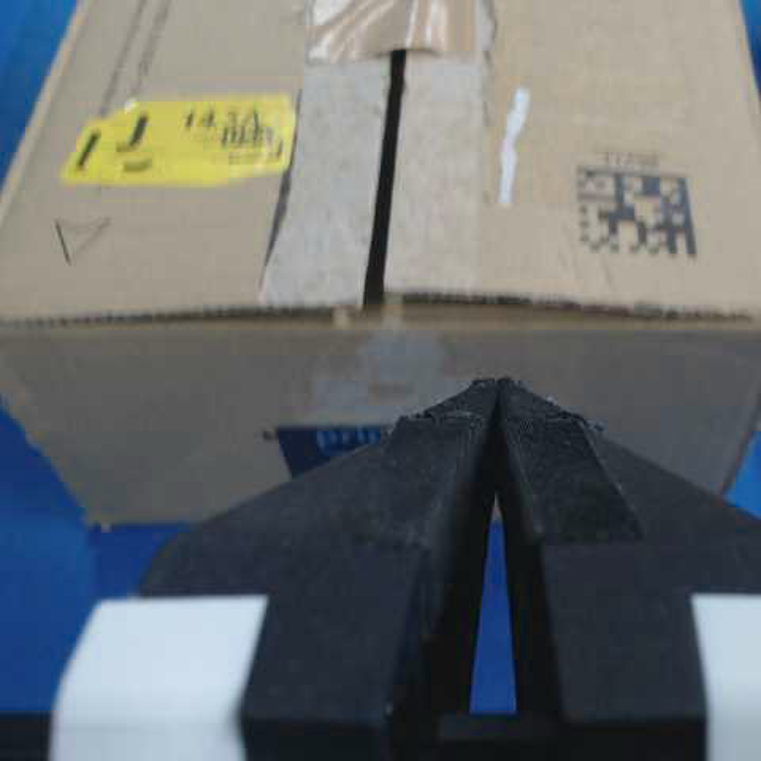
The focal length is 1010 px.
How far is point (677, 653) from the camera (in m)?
0.064
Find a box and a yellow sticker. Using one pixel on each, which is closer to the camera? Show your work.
Box: pixel (202, 340), depth ≈ 21.2 cm
Yellow sticker: pixel (219, 141), depth ≈ 23.4 cm
Depths: 21.2 < 23.4
Answer: box
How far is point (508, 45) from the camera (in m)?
0.261
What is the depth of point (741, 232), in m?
0.219
